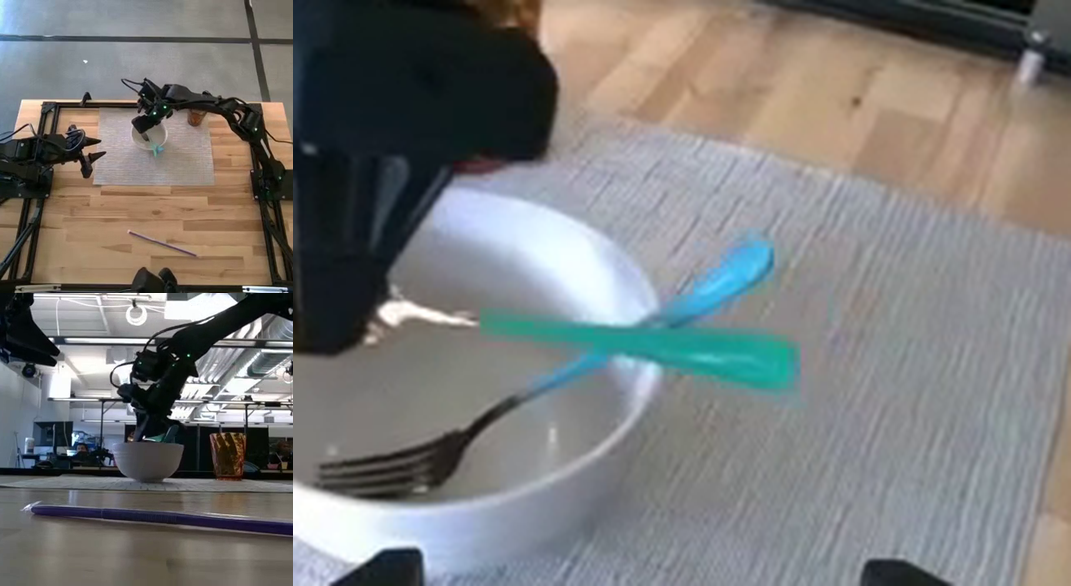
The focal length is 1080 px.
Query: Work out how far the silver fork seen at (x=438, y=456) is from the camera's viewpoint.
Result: 38.3cm.
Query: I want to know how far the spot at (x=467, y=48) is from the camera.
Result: 27.4cm.
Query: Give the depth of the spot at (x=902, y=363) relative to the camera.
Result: 49.4cm.
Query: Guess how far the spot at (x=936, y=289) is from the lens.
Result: 54.1cm.
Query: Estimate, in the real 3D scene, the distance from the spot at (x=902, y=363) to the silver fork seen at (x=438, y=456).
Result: 21.8cm.
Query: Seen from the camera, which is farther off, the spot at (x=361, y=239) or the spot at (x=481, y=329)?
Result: The spot at (x=481, y=329).
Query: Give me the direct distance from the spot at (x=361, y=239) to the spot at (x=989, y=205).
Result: 39.5cm.
